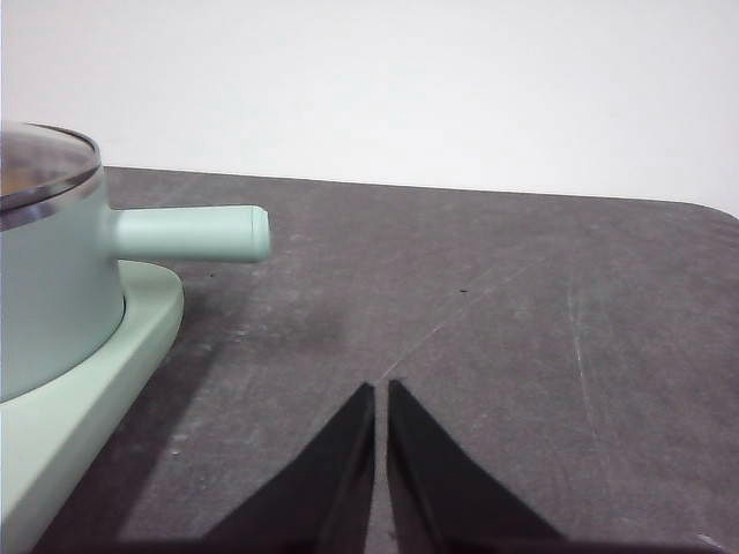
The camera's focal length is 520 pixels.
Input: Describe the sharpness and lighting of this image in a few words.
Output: Slightly soft and grainy, evenly lit
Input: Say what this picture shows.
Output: A pale green pot-like appliance with a handle and a clear lid sits at the left of a dark, scratched tabletop in front of a plain white wall, with dark gripper fingers at the bottom.
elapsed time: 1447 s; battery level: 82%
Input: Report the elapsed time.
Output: The elapsed time is 1447 s.
Input: Need depth of the steamer seen at (x=52, y=290) from the camera.
Output: Around 9.5 inches
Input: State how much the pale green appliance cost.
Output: I can't tell its price from the photo.
